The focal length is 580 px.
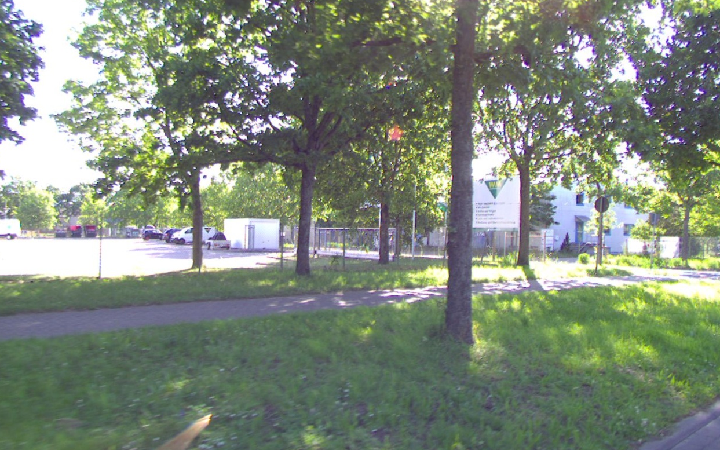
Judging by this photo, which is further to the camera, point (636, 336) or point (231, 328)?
point (636, 336)

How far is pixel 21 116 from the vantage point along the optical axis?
1238 cm

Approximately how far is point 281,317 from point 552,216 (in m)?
51.7

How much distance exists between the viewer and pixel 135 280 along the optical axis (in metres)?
13.0

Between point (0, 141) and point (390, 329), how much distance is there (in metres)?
9.01

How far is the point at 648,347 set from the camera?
299 inches

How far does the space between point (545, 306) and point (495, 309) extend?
1.62 meters

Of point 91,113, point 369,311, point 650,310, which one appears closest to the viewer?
point 369,311

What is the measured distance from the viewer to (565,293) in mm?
14111

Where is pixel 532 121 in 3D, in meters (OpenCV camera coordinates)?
(6.39, -3.72, 22.81)

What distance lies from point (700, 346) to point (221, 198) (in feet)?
190

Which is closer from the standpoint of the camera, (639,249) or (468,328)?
(468,328)

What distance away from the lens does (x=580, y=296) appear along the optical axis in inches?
550

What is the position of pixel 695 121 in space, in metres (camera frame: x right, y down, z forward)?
(7.27, -2.16, 13.73)

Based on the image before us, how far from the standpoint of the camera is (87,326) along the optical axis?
22.8ft

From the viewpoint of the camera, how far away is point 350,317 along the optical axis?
8.76 m

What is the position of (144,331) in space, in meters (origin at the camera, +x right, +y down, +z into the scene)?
(-2.66, 1.26, 6.80)

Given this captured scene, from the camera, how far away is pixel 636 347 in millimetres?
7517

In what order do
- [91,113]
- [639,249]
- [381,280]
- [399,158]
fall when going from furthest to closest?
[639,249], [399,158], [91,113], [381,280]

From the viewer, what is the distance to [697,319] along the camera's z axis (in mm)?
10622

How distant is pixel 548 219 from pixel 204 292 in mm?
51382

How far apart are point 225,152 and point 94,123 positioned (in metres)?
4.18

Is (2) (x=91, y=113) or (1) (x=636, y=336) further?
(2) (x=91, y=113)
